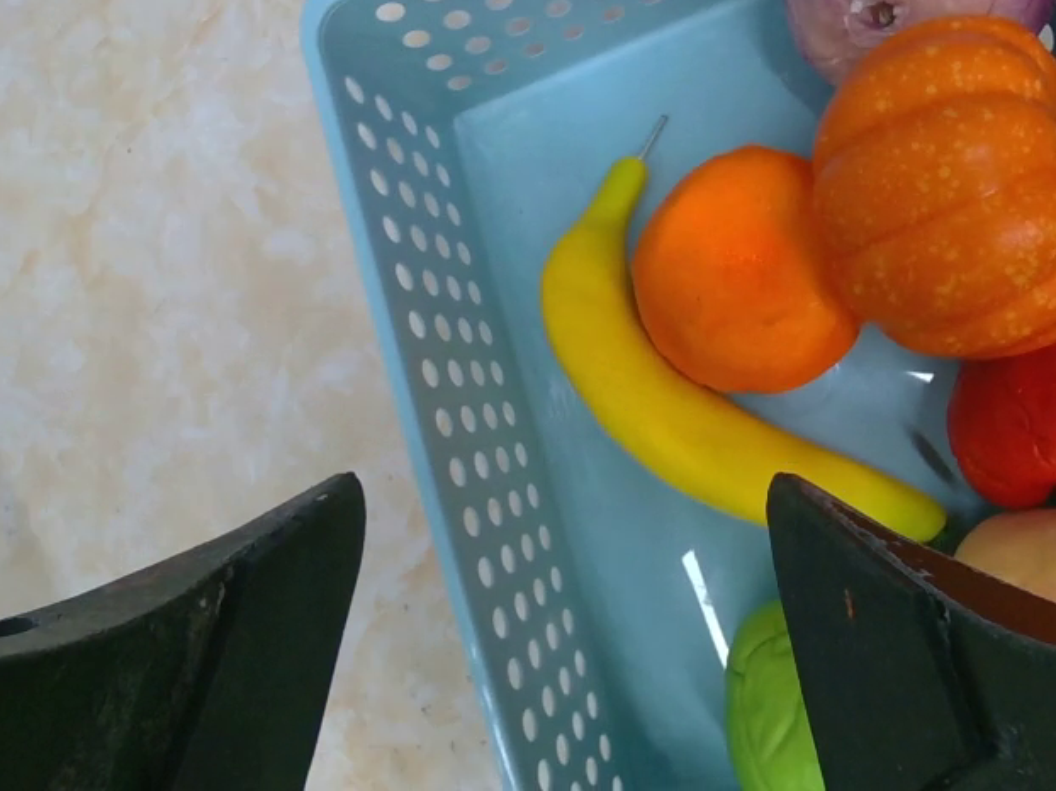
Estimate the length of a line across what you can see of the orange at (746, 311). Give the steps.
Actual span ≈ 6.8 cm
Edges: (702, 165), (771, 392)
Span in pixels = sqrt((771 - 702)^2 + (392 - 165)^2) = 237 px
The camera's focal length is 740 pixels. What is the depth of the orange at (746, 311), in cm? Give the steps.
Depth = focal length * actual span / span in pixels = 740 * 6.8 / 237 = 21.2 cm
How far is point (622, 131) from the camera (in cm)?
26.8
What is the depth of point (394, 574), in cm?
29.7
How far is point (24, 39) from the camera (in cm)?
34.3
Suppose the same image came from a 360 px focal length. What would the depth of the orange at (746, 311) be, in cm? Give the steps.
Depth = focal length * actual span / span in pixels = 360 * 6.8 / 237 = 10.3 cm
